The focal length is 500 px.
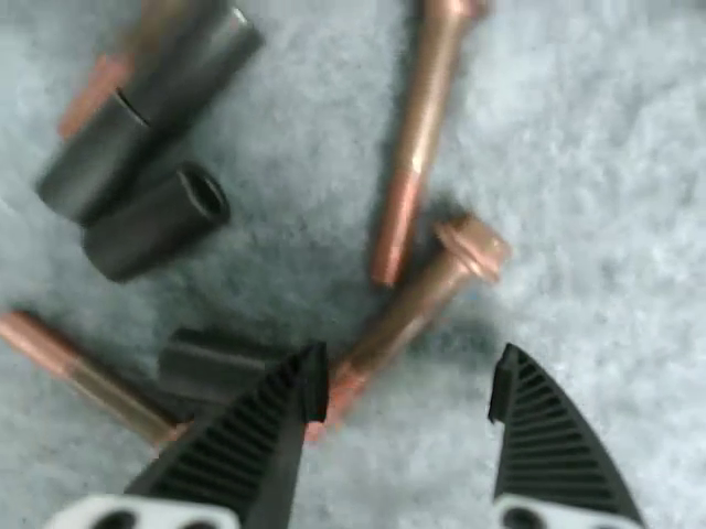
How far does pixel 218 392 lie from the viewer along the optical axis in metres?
0.123

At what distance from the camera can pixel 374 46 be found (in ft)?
0.393

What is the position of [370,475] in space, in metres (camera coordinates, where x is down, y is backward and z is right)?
(0.056, -0.133, 0.001)

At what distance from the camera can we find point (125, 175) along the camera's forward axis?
0.407 ft

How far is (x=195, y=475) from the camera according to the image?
0.077m

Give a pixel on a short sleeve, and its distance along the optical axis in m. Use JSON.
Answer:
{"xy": [216, 364], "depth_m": 0.124}

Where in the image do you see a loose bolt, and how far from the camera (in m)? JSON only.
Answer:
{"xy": [413, 308], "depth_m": 0.118}

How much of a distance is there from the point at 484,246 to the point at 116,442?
4.65 inches

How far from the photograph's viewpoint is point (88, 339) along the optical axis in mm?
142

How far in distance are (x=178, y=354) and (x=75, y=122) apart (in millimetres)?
66

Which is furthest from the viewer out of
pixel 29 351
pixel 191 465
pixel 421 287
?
pixel 29 351

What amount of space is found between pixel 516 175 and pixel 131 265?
96 mm

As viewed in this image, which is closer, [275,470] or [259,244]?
[275,470]

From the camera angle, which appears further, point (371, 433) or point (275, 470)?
point (371, 433)

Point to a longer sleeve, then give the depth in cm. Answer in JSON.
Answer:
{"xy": [145, 121], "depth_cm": 11.8}

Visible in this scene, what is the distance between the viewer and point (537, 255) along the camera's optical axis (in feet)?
0.391

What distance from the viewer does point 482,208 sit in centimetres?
12.0

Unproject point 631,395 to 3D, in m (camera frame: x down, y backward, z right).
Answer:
(0.031, -0.118, 0.063)

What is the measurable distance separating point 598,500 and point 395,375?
58 millimetres

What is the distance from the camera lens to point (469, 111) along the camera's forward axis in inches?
4.63
